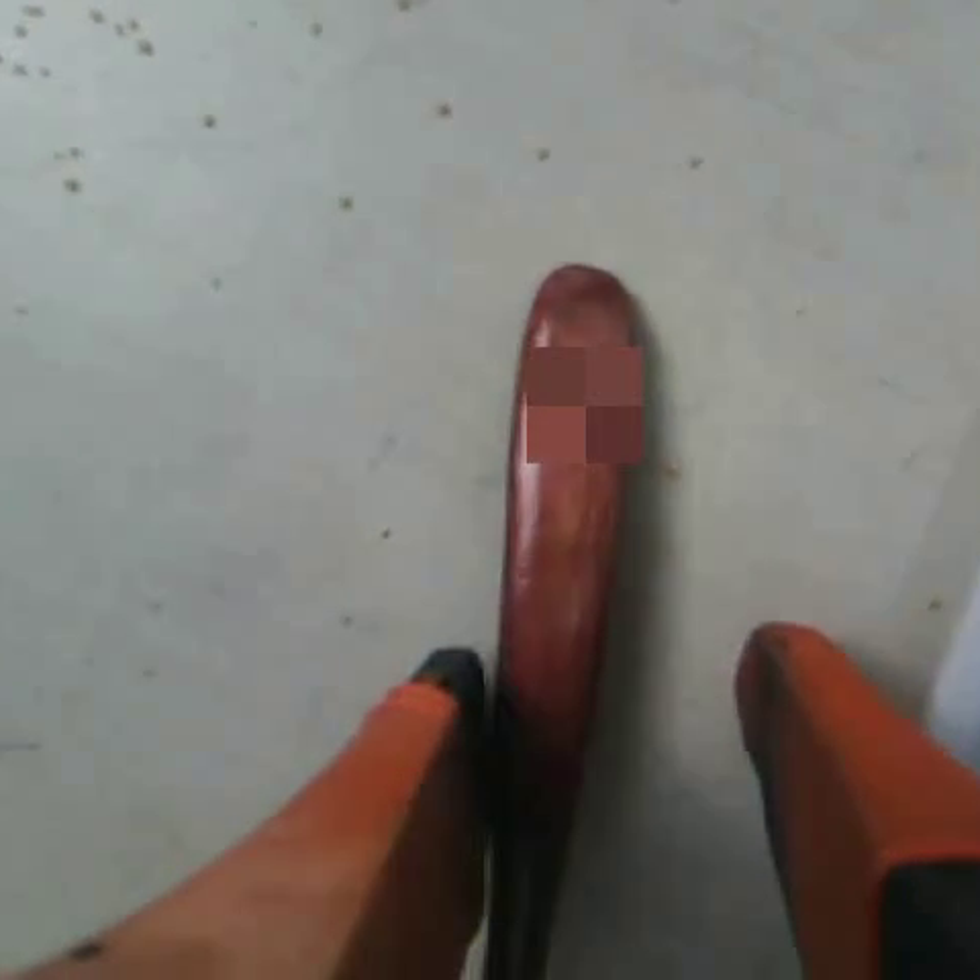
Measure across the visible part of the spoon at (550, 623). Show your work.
True size ~ 1.2 cm
Edges: (501, 619), (606, 629)
Size in the image = sqrt((606 - 501)**2 + (629 - 619)**2) = 105 px
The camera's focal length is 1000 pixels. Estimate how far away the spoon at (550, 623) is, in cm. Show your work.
Distance from the camera = focal length * true size / size in the image = 1000 * 1.2 / 105 = 11.4 cm
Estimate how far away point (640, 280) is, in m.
0.12
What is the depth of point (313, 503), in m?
0.13
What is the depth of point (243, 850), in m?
0.08
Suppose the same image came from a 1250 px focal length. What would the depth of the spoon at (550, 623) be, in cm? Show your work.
Distance from the camera = focal length * true size / size in the image = 1250 * 1.2 / 105 = 14.3 cm
